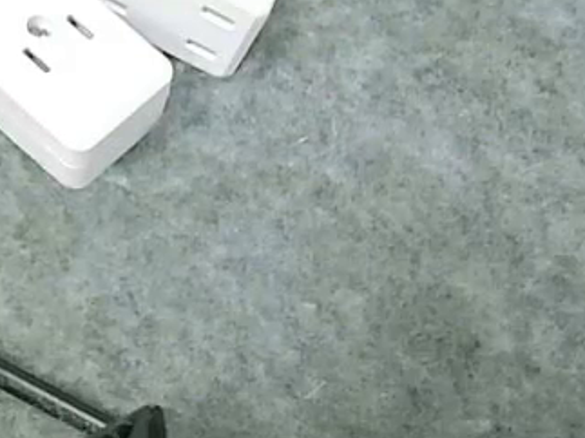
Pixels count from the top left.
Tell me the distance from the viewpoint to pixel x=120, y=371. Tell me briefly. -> Pixel x=120, y=371 sits 16.1 cm from the camera.
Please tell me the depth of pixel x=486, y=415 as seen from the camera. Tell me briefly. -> Looking through the camera, pixel x=486, y=415 is about 17.9 cm away.
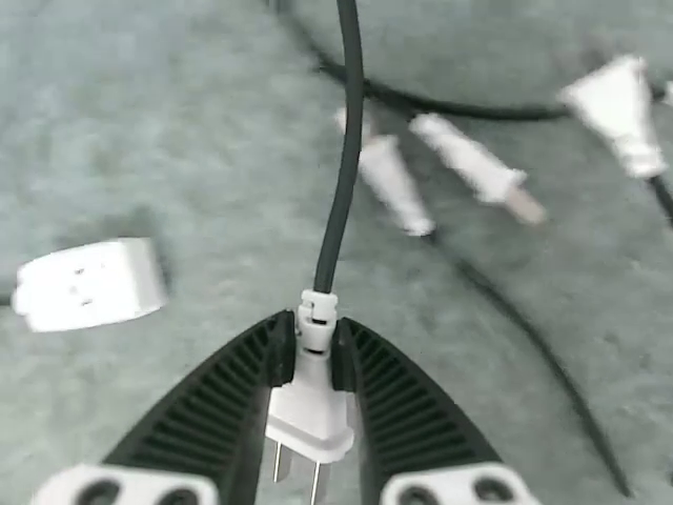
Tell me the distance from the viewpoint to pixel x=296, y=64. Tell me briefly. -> Pixel x=296, y=64 sits 18.0 cm from the camera.
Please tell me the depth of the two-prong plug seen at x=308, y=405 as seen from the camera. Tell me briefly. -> Looking through the camera, the two-prong plug seen at x=308, y=405 is about 13.1 cm away.
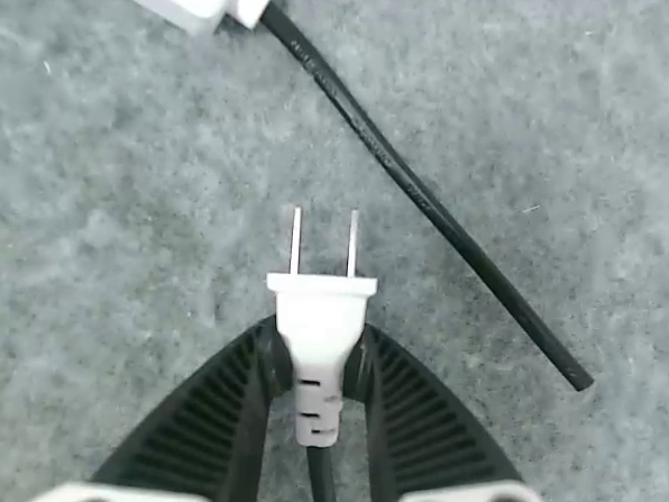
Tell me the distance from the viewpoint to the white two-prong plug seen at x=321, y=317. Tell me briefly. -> The white two-prong plug seen at x=321, y=317 sits 11.5 cm from the camera.
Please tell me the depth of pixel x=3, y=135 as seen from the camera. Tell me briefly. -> Looking through the camera, pixel x=3, y=135 is about 11.8 cm away.
